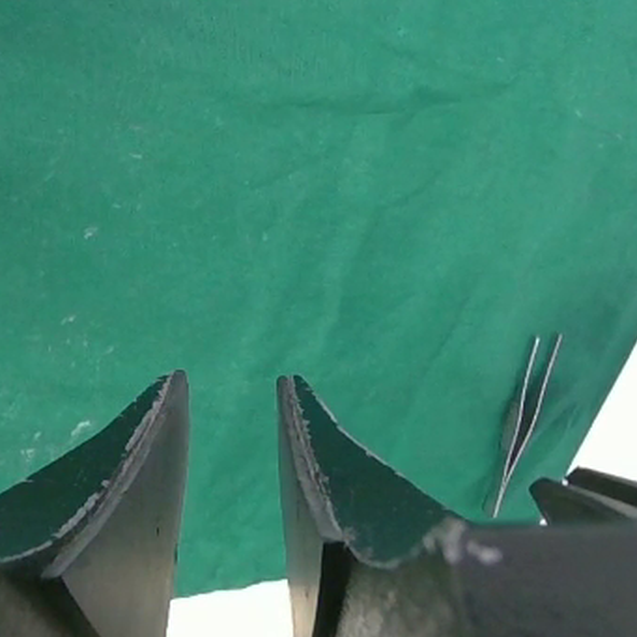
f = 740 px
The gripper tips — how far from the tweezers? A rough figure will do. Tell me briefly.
The tweezers is located 0.36 metres from the end effector's fingertips.

